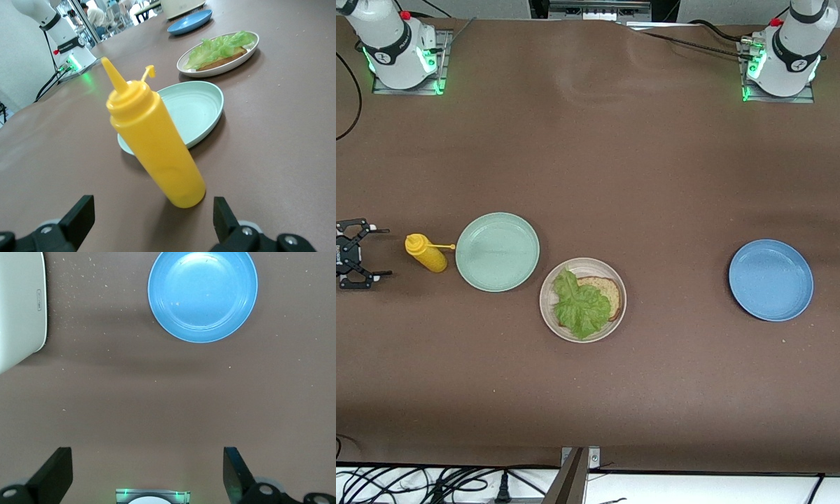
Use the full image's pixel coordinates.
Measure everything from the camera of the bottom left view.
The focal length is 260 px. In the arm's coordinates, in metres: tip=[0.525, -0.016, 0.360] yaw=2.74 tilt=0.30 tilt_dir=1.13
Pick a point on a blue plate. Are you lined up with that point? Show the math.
Blue plate: pixel (204, 286)
Spot straight below the gripper: (160, 319)
Gap right in the picture ≈ 0.082 m
Gap up in the picture ≈ 0.057 m
Picture right, in the arm's axes = (cos(yaw), sin(yaw)) = (cos(2.74), sin(2.74)) = (-0.920, 0.391)
Picture up, in the arm's axes = (-sin(yaw), cos(yaw)) = (-0.391, -0.920)
Move = gap right × picture right + gap up × picture up = 0.082 × (-0.920, 0.391) + 0.057 × (-0.391, -0.920) = (-0.098, -0.020) m
Goal = tip + move = (0.525, -0.016) + (-0.098, -0.020) = (0.427, -0.036) m
Distance to move = √((-0.098)² + (-0.020)²) = 0.100 m
Lined up (within 0.02 m)? 0.100 ≥ 0.02, so no
